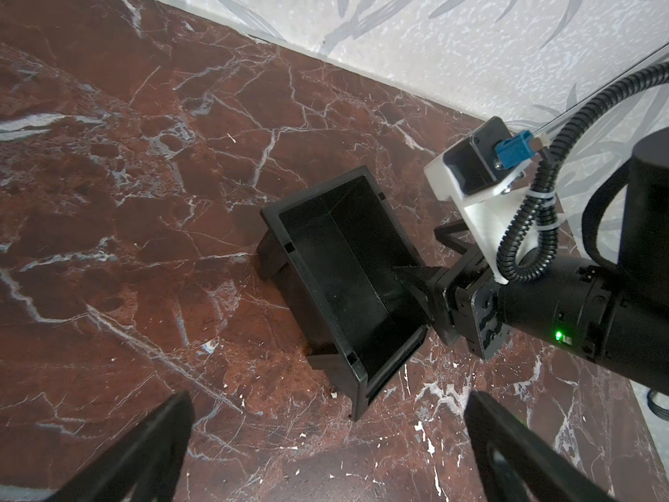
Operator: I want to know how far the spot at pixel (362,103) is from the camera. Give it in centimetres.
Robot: 42.3 centimetres
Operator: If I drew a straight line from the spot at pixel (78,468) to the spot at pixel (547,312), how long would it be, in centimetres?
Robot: 31.3 centimetres
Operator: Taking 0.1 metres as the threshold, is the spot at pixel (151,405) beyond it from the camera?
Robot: yes
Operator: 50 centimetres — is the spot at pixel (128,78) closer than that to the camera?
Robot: yes
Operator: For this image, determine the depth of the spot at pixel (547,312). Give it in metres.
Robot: 0.177 metres
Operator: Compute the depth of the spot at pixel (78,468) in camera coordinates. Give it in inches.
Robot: 7.0 inches
